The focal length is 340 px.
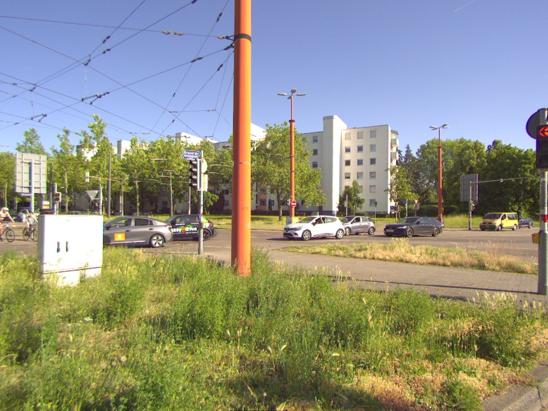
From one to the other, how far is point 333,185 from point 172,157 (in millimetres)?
33972

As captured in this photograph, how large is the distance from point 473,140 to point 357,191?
1160 inches

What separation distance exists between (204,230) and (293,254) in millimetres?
9691

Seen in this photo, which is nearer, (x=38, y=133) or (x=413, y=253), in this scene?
(x=413, y=253)

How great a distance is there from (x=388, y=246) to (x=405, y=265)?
350 cm

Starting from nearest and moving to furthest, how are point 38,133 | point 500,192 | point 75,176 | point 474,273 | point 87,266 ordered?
point 87,266
point 474,273
point 38,133
point 500,192
point 75,176

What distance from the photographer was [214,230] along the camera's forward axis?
20.8 meters

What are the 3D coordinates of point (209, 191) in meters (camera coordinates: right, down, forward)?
(-14.13, -2.99, 73.36)

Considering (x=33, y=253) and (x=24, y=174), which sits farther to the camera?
(x=24, y=174)

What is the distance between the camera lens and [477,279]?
25.9 feet

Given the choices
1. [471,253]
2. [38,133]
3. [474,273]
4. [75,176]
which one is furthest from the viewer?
[75,176]

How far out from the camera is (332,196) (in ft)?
233

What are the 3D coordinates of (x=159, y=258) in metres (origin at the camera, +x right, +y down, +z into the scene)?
(-2.50, 1.10, 7.22)

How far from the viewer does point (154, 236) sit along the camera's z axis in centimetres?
1565

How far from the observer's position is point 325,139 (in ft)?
235

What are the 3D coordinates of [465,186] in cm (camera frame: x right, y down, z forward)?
(2367, -230, 4289)

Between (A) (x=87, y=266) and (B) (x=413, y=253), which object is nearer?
(A) (x=87, y=266)

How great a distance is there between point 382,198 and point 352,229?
4741 centimetres

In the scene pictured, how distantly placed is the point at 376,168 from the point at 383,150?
3837 mm

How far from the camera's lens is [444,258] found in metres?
10.7

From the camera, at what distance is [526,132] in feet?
23.2

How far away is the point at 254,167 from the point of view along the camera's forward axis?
175 feet

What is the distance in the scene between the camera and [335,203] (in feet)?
199
